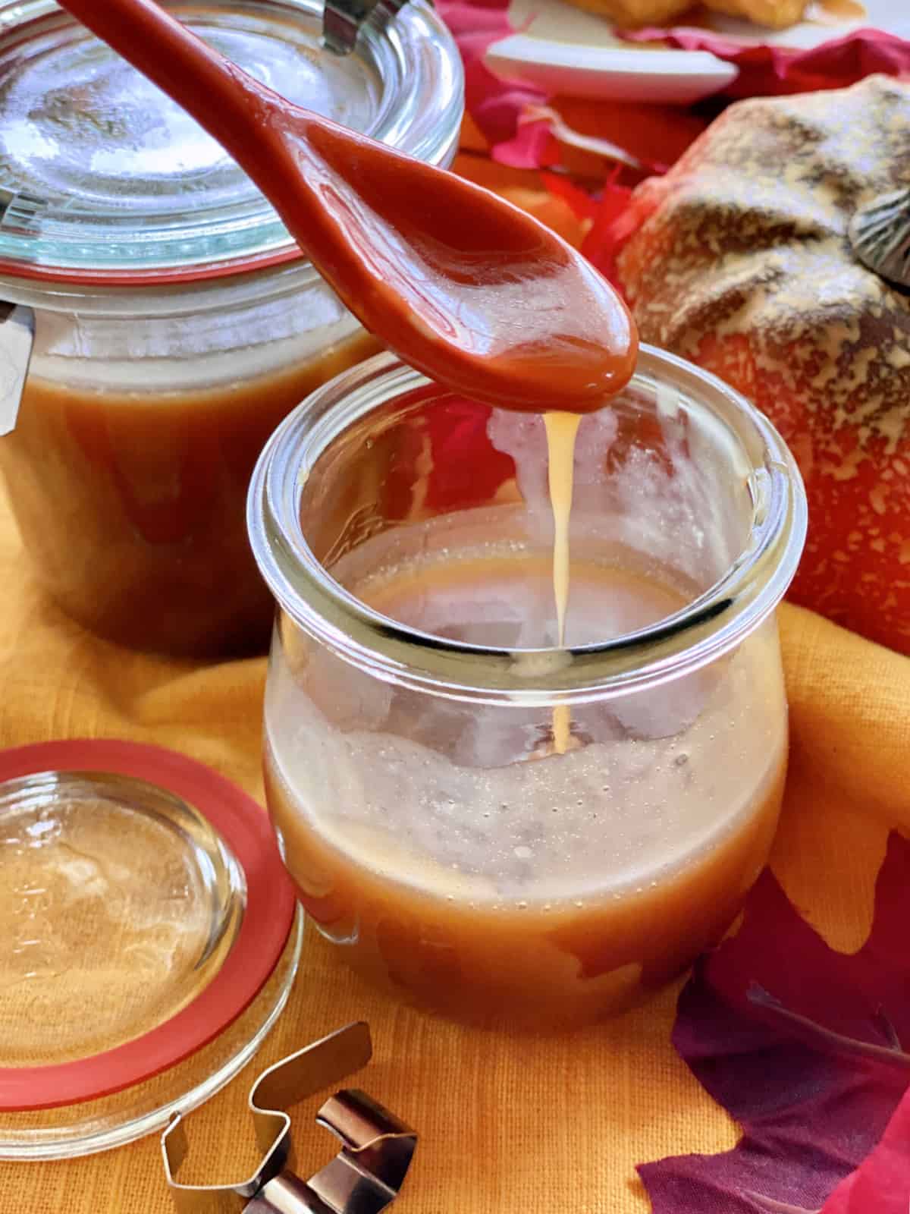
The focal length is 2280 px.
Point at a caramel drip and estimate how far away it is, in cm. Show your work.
Position in the image: (561, 539)
Edge pixels: (561, 413), (561, 753)
Apparent size = 753 - 413 = 340 px
Real size ≈ 4.6 cm
Depth = focal length * real size / apparent size = 2280 * 4.6 / 340 = 30.8 cm
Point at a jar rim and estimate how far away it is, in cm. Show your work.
Position in the image: (529, 665)
Edge pixels: (252, 548), (792, 572)
Apparent size = sqrt((792 - 252)^2 + (572 - 548)^2) = 541 px
Real size ≈ 6.8 cm
Depth = focal length * real size / apparent size = 2280 * 6.8 / 541 = 28.7 cm
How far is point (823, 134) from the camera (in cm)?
37.4
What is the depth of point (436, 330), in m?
0.298
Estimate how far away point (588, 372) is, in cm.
29.4
